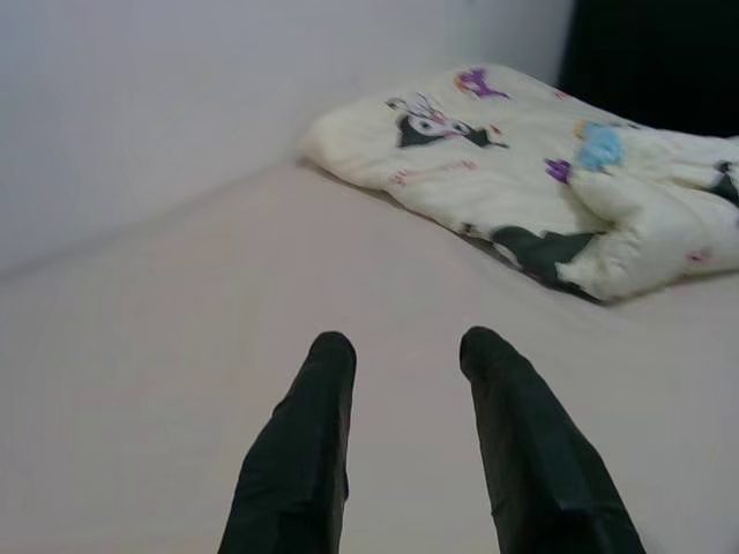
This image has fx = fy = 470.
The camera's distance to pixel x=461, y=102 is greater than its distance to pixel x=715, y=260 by 39.3 cm.
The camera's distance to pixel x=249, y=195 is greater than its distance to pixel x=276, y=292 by 19.2 cm.
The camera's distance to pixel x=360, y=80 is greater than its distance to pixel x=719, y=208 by 33.2 cm.
